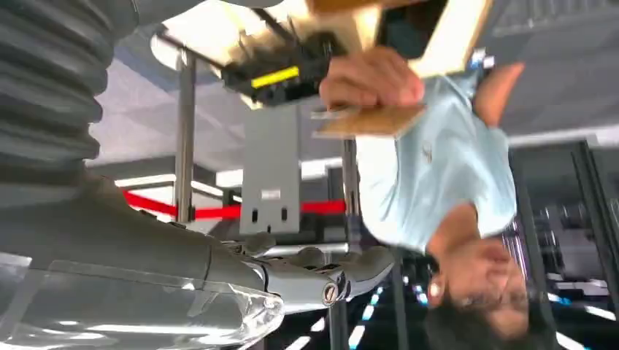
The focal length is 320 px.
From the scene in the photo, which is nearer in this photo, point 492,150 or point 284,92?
point 284,92

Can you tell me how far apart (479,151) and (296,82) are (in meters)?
0.515

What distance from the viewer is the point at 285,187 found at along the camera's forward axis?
1.048 metres

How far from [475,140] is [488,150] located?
44 mm

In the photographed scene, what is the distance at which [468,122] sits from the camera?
75.8 centimetres

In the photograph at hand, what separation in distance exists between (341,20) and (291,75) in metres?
0.101

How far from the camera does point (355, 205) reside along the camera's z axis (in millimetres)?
1273

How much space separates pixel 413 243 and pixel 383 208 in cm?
10.3

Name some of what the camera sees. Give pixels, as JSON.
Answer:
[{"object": "card", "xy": [368, 119]}]

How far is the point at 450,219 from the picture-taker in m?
0.676

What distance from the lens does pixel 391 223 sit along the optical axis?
0.697m

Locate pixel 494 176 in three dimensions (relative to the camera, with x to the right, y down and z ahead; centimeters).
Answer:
(42.9, -0.1, 73.2)

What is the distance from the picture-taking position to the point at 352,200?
4.196 ft

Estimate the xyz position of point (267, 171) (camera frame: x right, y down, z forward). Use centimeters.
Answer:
(-14.4, -1.8, 106.9)

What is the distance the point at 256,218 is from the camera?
3.338ft

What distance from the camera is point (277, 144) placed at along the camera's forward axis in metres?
1.102
